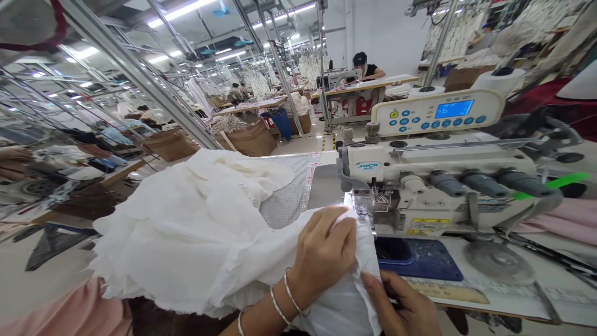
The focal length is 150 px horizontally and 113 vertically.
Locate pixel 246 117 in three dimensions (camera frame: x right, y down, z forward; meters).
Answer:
(-0.791, -0.879, 1.957)

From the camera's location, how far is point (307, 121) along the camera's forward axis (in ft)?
8.474

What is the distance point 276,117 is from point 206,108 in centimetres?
217.8

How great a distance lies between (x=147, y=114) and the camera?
2982 mm

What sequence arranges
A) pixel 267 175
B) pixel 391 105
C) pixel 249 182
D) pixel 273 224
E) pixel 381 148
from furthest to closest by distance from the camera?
pixel 267 175 → pixel 249 182 → pixel 273 224 → pixel 391 105 → pixel 381 148

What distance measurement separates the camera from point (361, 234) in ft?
0.707

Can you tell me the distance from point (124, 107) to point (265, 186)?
6.300m

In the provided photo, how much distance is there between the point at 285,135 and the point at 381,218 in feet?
7.003

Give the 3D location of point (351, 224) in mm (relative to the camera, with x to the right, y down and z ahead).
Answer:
(63, 101, 196)

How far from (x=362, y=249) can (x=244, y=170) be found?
42.9cm

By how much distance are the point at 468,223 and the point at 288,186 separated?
418mm

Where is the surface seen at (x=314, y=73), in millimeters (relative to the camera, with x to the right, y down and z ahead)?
(228, -2998, 3511)

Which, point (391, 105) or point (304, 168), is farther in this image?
point (304, 168)

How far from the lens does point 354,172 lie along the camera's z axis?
0.207m

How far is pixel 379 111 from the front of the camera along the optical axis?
21.6cm

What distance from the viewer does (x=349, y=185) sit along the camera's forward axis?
0.213 metres

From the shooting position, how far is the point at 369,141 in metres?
0.209

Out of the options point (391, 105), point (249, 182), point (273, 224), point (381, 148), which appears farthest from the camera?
point (249, 182)

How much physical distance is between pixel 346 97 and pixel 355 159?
2.186 metres

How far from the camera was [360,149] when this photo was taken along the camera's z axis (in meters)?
0.189

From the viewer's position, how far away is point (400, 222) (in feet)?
0.756

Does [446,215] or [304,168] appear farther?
[304,168]

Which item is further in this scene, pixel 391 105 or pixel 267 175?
pixel 267 175
